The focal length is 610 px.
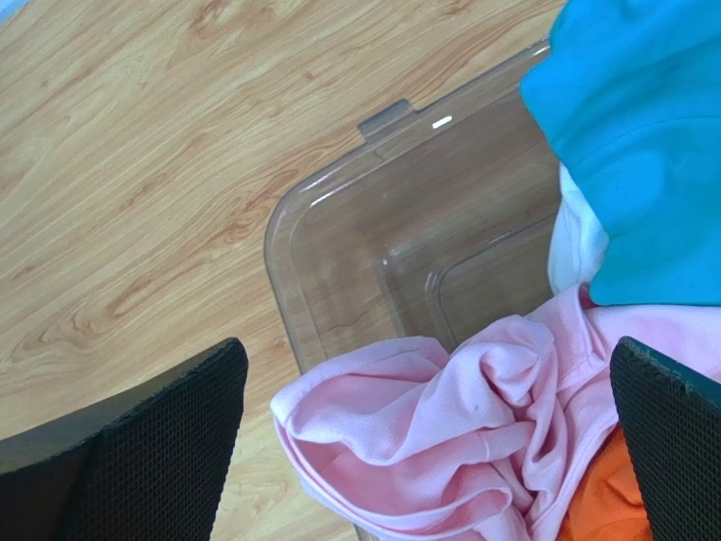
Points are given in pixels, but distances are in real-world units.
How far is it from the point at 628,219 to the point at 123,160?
1.432 ft

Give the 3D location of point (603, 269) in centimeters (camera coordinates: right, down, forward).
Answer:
(12.4, 0.0, 29.7)

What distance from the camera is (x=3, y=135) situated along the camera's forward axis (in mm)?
631

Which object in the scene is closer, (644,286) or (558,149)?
(644,286)

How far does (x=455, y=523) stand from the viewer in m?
0.282

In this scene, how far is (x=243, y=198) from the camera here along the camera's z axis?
0.501 metres

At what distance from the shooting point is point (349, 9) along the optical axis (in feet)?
1.569

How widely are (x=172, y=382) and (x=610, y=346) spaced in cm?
23.3

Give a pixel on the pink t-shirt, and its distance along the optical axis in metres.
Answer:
[476,424], 0.278 metres

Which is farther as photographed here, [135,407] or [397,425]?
[397,425]

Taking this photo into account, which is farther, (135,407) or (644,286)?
(644,286)

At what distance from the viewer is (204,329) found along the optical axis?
502mm

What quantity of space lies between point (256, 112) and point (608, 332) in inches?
13.29

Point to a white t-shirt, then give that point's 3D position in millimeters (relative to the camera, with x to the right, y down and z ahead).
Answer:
(575, 233), at (122, -21, 334)

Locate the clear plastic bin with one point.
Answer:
[405,211]

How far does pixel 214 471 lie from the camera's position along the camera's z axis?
129mm

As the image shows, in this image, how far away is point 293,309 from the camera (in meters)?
0.368

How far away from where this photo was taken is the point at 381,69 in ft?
1.508

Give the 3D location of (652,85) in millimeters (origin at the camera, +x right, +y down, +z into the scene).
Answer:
(138, -88, 274)

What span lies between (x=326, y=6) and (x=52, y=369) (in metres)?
0.389
